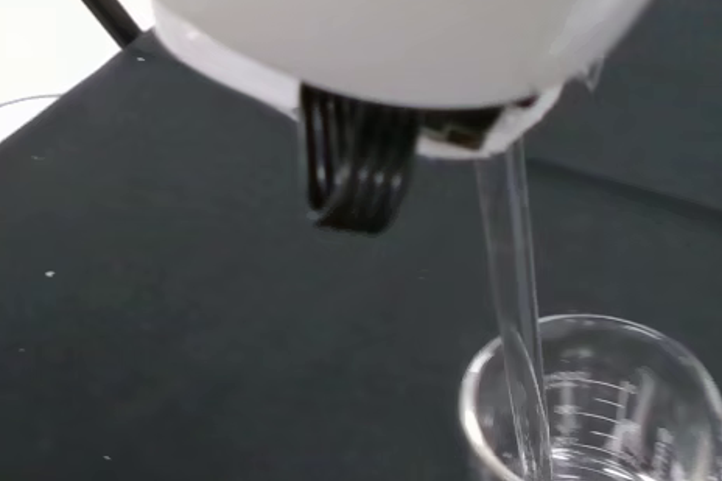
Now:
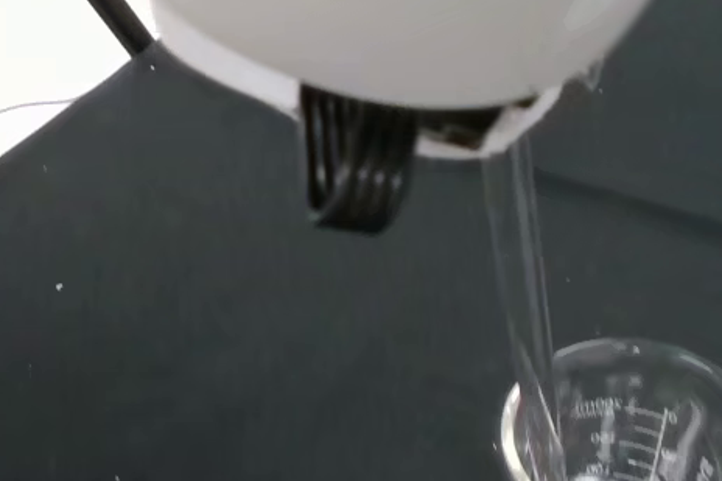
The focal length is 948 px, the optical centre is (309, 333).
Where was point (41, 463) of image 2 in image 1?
[32, 444]
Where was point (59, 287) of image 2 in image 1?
[49, 274]
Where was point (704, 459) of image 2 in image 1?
[662, 429]
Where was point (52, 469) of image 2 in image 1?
[43, 450]
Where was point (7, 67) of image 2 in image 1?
[6, 62]
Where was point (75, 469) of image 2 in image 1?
[65, 449]
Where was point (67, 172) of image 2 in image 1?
[57, 162]
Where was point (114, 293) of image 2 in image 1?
[103, 280]
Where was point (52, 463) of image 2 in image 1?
[43, 444]
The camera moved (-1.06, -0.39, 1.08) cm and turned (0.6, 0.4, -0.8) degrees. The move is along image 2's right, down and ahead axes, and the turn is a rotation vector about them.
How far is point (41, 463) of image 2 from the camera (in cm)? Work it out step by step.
Same point in image 1: (32, 444)
Lens distortion: small
Corrected for the turn = (32, 444) rotated by (-0.6, -0.4, 0.8) degrees = (23, 450)
Disparity in x = 23 - 41 = -18 px
Pixels from centre = 23 - 309 = -286 px
Depth = (focal length · move right - pixels from centre · move ahead) / disparity = (948 · (-1.06) - (-286) · 1.08) / (-18) = (-1004.88 - (-308.88)) / (-18) = -696 / (-18) = 38.7 cm
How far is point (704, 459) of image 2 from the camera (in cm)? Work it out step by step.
Same point in image 1: (662, 429)
Lens distortion: small
Corrected for the turn = (662, 429) rotated by (-0.6, -0.4, 0.8) degrees = (653, 444)
Disparity in x = 653 - 704 = -51 px
Pixels from centre = 653 - 309 = 344 px
Depth = (focal length · move right - pixels from centre · move ahead) / disparity = (948 · (-1.06) - 344 · 1.08) / (-51) = (-1004.88 - 371.52) / (-51) = -1376.4 / (-51) = 27.0 cm
